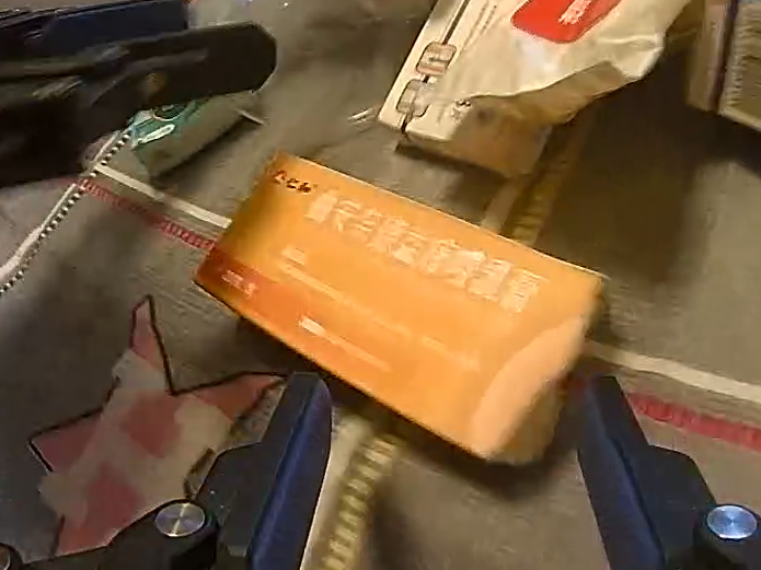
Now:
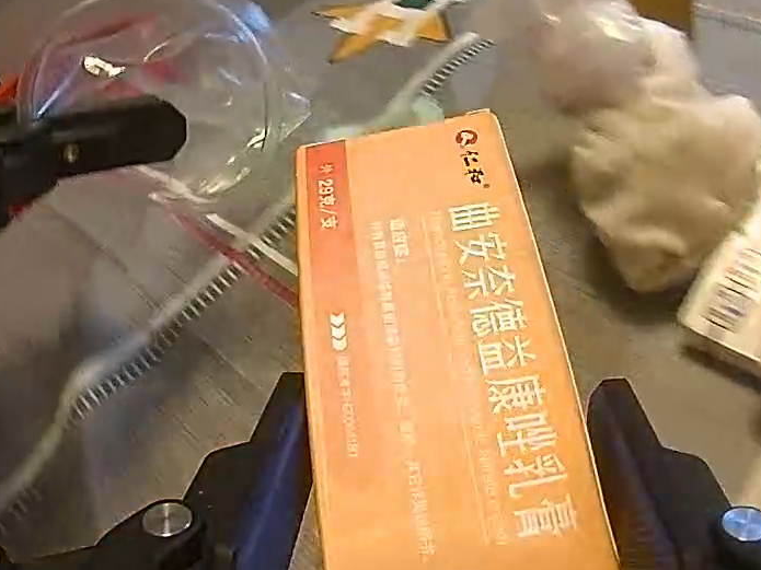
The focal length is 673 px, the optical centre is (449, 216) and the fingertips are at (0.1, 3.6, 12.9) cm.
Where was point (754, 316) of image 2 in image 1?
[435, 98]
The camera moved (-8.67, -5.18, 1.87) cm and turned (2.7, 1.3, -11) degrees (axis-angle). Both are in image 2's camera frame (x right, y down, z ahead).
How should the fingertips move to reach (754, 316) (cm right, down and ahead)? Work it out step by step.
In image 1: (435, 98)
Lens distortion: too large to triangulate
Depth by eye ≈ 17.7 cm
Right of the camera ≈ 8.7 cm
Down from the camera ≈ 2.9 cm
Offset = (right, down, depth) − fingertips = (8.7, 2.9, 17.7) − (0.1, 3.6, 12.9) = (8.6, -0.7, 4.8) cm
Would closing now pinch that exact spot? no
